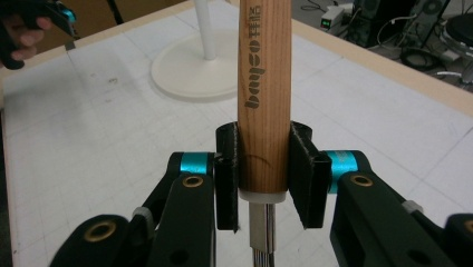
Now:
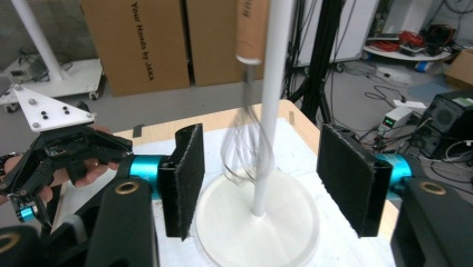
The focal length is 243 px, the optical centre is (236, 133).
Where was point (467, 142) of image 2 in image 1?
[392, 21]
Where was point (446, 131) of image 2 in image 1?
[374, 16]
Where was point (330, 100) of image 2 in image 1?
hidden
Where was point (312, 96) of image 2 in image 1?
hidden
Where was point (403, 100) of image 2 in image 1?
[335, 4]
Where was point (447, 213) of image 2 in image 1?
on the gripper
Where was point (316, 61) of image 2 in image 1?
out of view
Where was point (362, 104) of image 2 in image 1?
[299, 17]
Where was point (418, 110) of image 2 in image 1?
[350, 10]
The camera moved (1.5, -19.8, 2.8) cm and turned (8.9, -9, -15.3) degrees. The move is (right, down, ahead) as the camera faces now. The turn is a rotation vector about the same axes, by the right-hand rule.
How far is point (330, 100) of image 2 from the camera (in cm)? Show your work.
Same point in image 1: hidden, so can't triangulate
Depth by eye ≈ 196.6 cm
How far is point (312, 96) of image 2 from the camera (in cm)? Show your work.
Same point in image 1: hidden, so can't triangulate
Depth by eye ≈ 149.9 cm
